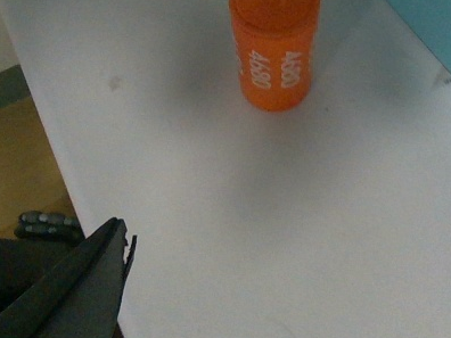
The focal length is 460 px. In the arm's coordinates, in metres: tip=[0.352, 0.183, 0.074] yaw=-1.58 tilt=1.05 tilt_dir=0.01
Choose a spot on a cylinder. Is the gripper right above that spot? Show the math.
Cylinder: at (276, 38)
Where the gripper would land: (274, 311)
Offset right in the image ~ -0.001 m
Offset up in the image ~ 0.111 m
Image right, in the arm's axes = (cos(yaw), sin(yaw)) = (cos(-1.58), sin(-1.58)) = (-0.009, -1.000)
Image up, in the arm's axes = (-sin(yaw), cos(yaw)) = (1.000, -0.009)
Move = offset right * image right + offset up * image up = -0.001 * (-0.009, -1.000) + 0.111 * (1.000, -0.009) = (0.111, 0.000) m
Target = tip + move = (0.352, 0.183) + (0.111, 0.000) = (0.463, 0.183) m
Length of the move = sqrt(0.111**2 + 0.000**2) = 0.111 m
Lined up (within 0.02 m)? 0.111 >= 0.02, so no
